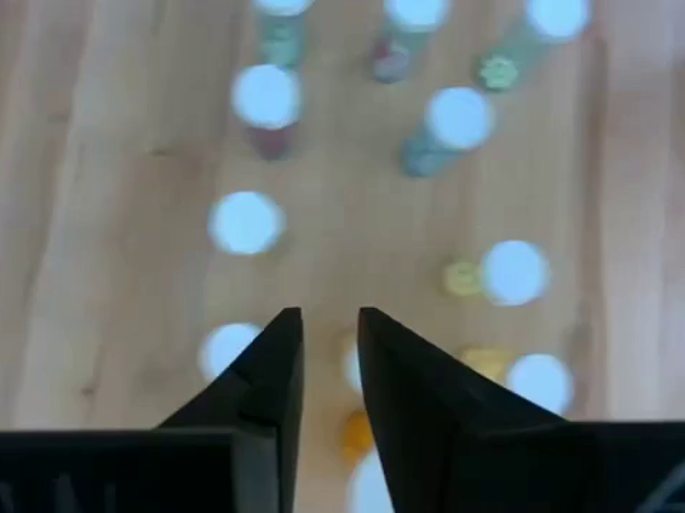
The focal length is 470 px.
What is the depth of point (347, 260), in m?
0.249
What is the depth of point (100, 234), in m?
0.292
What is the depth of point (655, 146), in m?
0.306
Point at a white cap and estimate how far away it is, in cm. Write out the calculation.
Location: (267, 87)
Opposite edges: (231, 96), (300, 96)
Size in the image = 300 − 231 = 69 px
Real size ≈ 2.9 cm
Depth = focal length × real size / size in the image = 470 × 2.9 / 69 = 19.8 cm
